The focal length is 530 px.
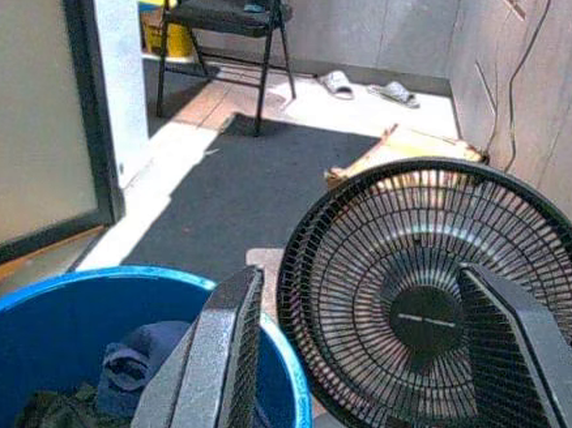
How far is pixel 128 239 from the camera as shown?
1360 millimetres

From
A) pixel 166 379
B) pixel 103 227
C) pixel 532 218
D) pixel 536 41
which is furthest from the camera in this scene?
pixel 103 227

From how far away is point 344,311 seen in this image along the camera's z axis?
1.894ft

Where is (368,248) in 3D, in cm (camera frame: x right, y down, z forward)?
(8.7, 3.7, 55.5)

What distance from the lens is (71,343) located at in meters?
0.53

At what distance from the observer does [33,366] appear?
50.9 cm

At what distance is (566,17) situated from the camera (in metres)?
0.98

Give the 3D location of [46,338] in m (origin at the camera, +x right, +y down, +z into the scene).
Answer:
(-0.225, 0.117, 0.507)

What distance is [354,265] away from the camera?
56.3cm

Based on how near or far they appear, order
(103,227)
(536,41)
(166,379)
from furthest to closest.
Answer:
(103,227), (536,41), (166,379)

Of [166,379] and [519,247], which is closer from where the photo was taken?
[166,379]

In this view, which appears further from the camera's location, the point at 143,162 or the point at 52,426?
the point at 143,162

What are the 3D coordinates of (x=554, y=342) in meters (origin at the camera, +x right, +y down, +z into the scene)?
(0.041, 0.020, 0.079)

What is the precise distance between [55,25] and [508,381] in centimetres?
121.6

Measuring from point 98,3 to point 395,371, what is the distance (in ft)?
3.31

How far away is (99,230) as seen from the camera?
4.540 ft

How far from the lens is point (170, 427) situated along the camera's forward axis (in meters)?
0.07

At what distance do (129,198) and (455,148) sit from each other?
2.979 ft

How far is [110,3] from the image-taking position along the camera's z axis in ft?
3.98

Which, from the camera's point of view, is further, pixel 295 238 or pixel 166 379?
pixel 295 238

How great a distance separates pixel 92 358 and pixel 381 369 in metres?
0.30

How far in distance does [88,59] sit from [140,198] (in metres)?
0.45
